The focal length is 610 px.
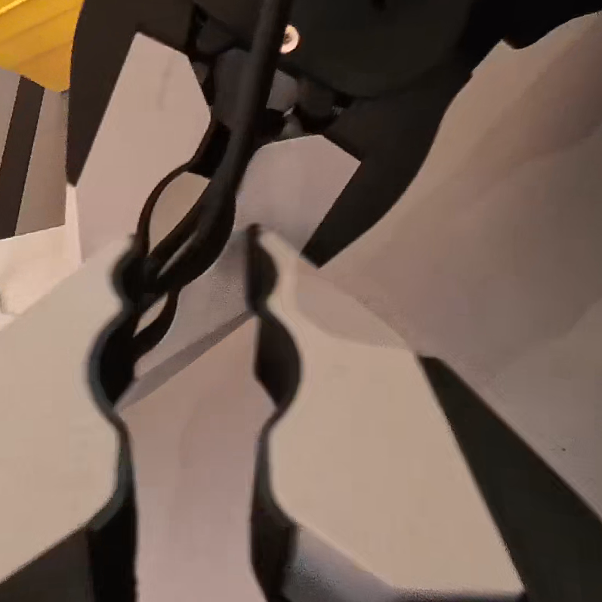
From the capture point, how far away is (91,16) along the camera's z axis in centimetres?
13.7

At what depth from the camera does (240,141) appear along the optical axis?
0.14 m

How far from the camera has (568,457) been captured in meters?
0.26

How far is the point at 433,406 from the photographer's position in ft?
0.29

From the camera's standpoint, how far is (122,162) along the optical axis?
0.15 meters

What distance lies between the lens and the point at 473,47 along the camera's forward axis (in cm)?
21.0
